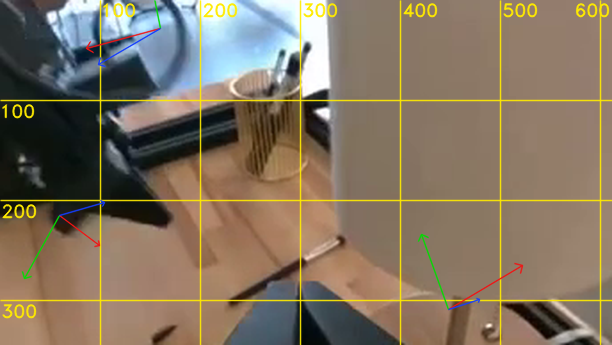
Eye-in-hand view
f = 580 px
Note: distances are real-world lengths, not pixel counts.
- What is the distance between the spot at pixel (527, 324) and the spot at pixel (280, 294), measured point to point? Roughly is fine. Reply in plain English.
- Straight line: 15 in.
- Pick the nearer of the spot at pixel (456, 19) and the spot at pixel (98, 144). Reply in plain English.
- The spot at pixel (456, 19) is in front.
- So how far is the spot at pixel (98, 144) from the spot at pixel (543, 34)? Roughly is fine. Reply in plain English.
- It's about 11 in.
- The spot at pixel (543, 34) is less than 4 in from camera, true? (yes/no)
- No
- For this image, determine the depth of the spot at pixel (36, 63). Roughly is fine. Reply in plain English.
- 12 in, roughly.
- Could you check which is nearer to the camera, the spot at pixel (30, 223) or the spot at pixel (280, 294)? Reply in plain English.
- The spot at pixel (280, 294) is in front.
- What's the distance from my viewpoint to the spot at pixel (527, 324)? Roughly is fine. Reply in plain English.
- Roughly 17 in.
